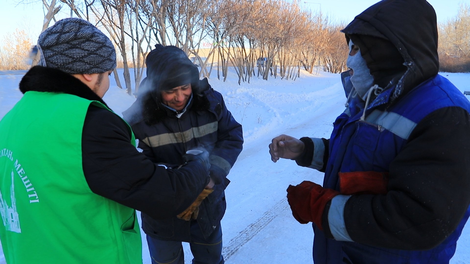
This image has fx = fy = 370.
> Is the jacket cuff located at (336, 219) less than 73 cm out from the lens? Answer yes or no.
no
